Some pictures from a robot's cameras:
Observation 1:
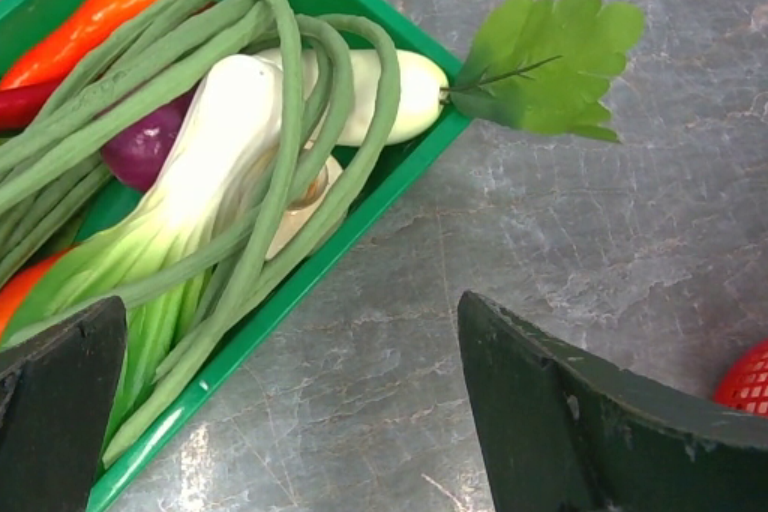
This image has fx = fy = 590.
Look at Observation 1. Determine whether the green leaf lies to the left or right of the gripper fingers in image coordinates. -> Right
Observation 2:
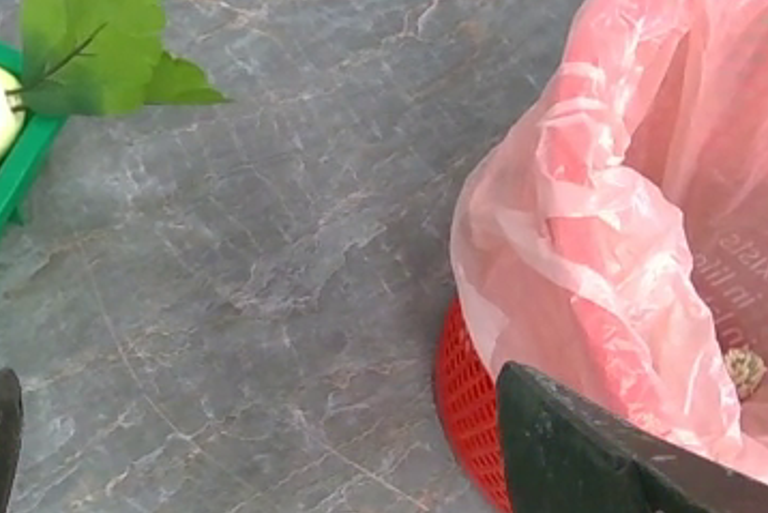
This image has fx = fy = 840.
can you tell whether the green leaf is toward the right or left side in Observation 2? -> Left
